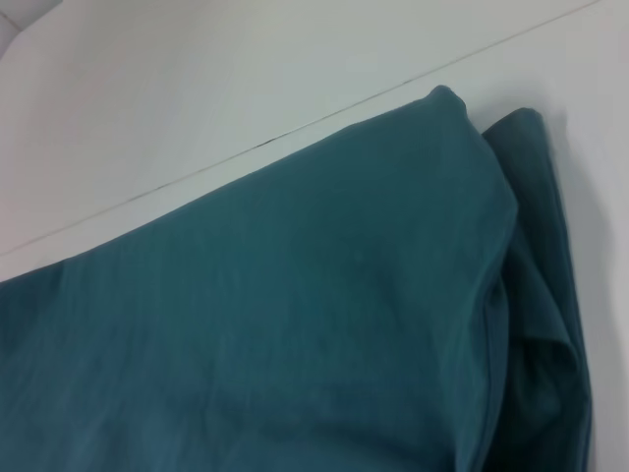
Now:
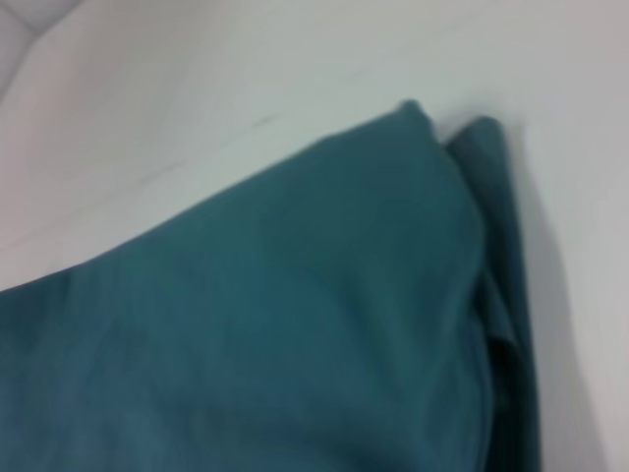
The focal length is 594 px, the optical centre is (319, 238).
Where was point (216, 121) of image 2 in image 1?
[206, 136]
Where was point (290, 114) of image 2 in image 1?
[289, 133]
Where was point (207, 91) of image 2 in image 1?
[196, 102]
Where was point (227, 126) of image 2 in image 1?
[218, 142]
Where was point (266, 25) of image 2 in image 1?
[260, 31]
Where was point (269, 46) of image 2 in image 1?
[264, 56]
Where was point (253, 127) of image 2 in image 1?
[247, 145]
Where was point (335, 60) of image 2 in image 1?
[338, 75]
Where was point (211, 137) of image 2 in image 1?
[201, 153]
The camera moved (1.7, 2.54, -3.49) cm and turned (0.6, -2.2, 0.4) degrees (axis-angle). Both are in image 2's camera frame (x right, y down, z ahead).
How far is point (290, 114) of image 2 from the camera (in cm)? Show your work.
In image 1: (289, 133)
Lens distortion: small
With the camera's turn undone = (289, 133) rotated by (-0.6, 2.2, -0.4) degrees = (311, 140)
Shift in y = 140 − 114 = 26 px
Pixels from centre = 140 − 238 = -98 px
Depth = (focal length × move down − pixels from centre × move ahead) ÷ shift = (594 × 2.54 − (-98) × (-3.49)) ÷ 26 = (1508.76 − 342.02) ÷ 26 = 1166.74 ÷ 26 = 44.9 cm
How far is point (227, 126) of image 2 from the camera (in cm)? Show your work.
In image 1: (218, 142)
Lens distortion: small
With the camera's turn undone = (218, 142) rotated by (-0.6, 2.2, -0.4) degrees = (241, 150)
Shift in y = 150 − 126 = 24 px
Pixels from centre = 150 − 238 = -88 px
Depth = (focal length × move down − pixels from centre × move ahead) ÷ shift = (594 × 2.54 − (-88) × (-3.49)) ÷ 24 = (1508.76 − 307.12) ÷ 24 = 1201.64 ÷ 24 = 50.1 cm
